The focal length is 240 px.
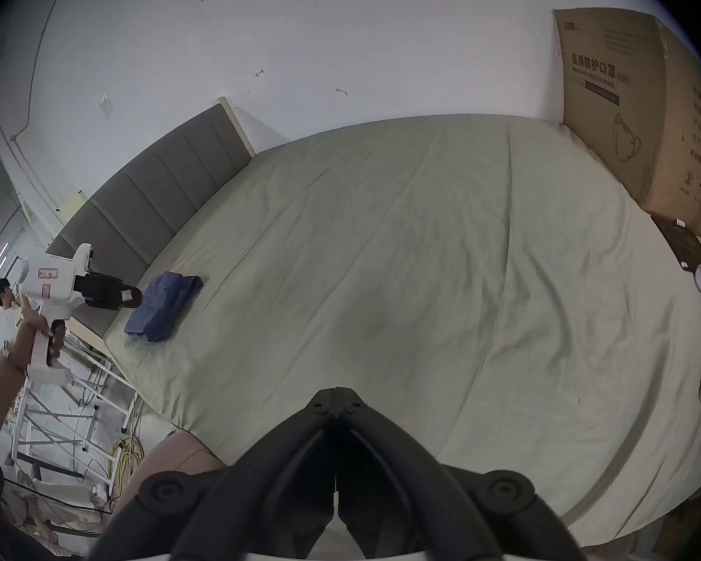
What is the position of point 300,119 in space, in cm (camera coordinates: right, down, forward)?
(-22.3, -76.8, 98.1)

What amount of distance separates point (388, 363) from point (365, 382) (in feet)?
0.11

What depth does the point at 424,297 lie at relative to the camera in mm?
313

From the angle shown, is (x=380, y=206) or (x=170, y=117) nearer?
(x=380, y=206)

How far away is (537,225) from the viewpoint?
332 millimetres

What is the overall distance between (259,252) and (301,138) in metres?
0.84

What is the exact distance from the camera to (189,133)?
2.539ft

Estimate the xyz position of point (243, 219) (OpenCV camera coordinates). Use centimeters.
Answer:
(-29.6, -17.4, 62.6)

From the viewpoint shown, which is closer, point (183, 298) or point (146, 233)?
point (183, 298)

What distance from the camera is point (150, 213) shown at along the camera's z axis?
26.64 inches

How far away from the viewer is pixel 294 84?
0.84 metres

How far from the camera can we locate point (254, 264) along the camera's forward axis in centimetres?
46.6

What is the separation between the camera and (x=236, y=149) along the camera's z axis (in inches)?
40.56

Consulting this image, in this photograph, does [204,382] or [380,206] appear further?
[380,206]

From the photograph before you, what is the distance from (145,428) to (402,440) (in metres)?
1.35

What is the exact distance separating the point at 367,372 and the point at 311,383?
0.07 metres

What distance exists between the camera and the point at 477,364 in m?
0.24

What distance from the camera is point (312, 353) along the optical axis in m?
0.31

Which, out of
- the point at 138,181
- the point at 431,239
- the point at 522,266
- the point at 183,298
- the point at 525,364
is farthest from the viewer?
the point at 138,181

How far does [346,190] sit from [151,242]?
74.2 centimetres

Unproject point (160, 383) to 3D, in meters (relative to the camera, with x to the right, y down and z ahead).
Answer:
(-0.358, 0.193, 0.338)

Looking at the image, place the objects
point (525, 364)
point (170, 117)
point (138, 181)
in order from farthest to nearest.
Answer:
point (170, 117) > point (138, 181) > point (525, 364)

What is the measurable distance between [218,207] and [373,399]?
83.6cm
